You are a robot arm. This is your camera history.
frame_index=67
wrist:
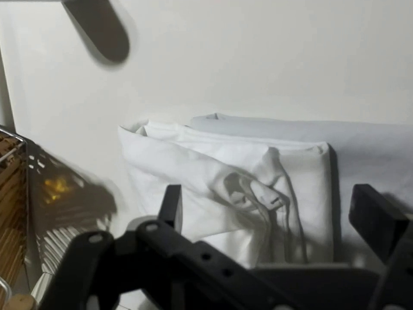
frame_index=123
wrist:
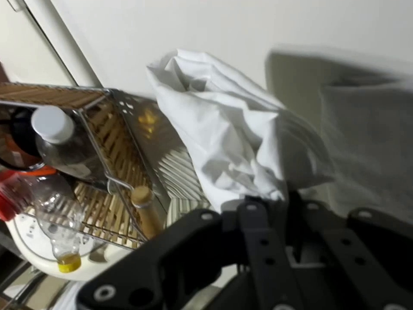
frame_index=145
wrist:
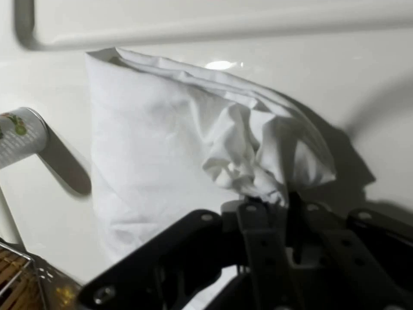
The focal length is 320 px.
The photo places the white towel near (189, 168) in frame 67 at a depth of 20.3 cm.
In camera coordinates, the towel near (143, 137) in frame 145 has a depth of 18.4 cm.
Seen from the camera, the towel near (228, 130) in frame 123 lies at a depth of 15.3 cm.
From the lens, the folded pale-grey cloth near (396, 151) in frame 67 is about 17.5 cm away.
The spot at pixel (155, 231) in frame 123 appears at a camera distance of 33.1 cm.
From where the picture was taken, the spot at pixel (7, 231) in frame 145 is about 38.2 cm away.
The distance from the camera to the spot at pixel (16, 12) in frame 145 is 25.6 cm.
